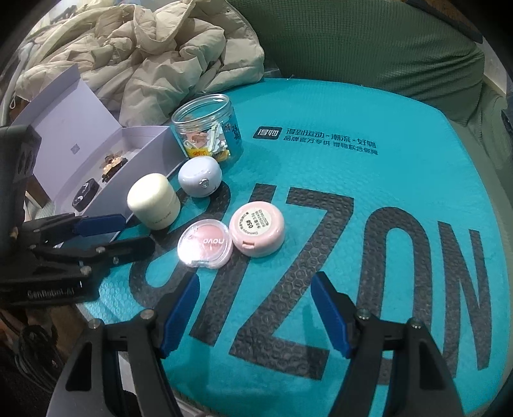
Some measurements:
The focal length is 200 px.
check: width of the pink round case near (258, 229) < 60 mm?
Yes.
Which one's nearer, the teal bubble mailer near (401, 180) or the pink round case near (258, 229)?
It's the pink round case.
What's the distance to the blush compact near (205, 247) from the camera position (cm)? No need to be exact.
About 18 cm from the camera.
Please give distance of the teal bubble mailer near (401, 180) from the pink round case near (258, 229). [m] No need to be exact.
About 0.19 m.
